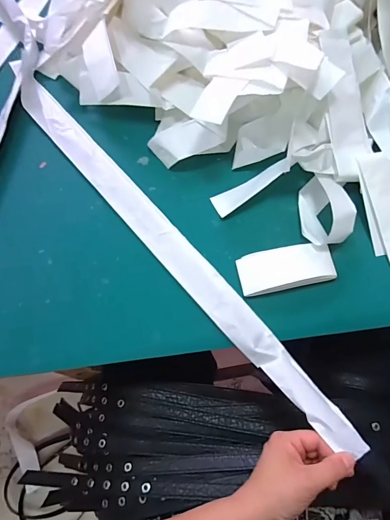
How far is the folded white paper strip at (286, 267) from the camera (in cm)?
42.0
